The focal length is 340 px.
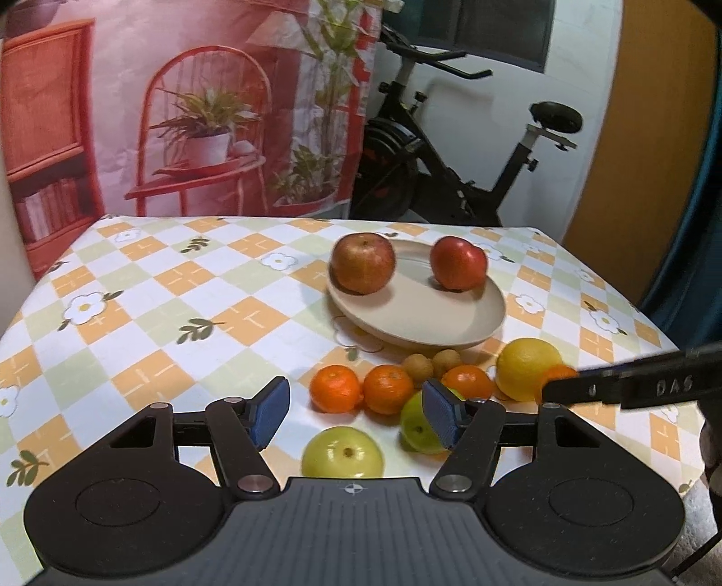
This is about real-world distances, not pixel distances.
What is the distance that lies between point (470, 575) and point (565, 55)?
1.65 m

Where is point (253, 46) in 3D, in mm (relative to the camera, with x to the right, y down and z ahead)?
(-271, -693, 681)

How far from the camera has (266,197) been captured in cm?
103.3

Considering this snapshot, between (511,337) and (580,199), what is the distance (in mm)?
706

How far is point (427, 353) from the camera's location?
0.29 meters

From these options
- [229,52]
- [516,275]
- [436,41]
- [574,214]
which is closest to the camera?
[516,275]

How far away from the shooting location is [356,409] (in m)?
0.24

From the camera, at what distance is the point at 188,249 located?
397 mm

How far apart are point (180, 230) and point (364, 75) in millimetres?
1057

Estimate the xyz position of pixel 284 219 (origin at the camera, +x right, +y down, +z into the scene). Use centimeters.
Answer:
(-10.7, -13.0, 50.1)

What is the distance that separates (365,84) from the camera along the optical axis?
1.12 meters

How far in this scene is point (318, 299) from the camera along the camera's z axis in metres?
0.35

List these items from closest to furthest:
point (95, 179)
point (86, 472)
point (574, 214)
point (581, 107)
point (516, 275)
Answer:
point (86, 472), point (516, 275), point (95, 179), point (574, 214), point (581, 107)

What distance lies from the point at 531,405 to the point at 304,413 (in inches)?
7.58

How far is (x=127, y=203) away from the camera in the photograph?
25.18 inches

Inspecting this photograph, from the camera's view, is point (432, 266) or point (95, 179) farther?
point (95, 179)

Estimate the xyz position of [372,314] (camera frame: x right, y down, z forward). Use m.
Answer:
(0.018, 0.010, 0.329)

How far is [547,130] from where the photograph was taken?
3.163 ft

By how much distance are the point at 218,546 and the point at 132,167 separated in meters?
0.83

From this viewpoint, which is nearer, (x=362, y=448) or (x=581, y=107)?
(x=362, y=448)

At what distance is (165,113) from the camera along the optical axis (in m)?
0.60

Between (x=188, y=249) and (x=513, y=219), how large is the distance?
1442mm

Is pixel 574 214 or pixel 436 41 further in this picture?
pixel 436 41
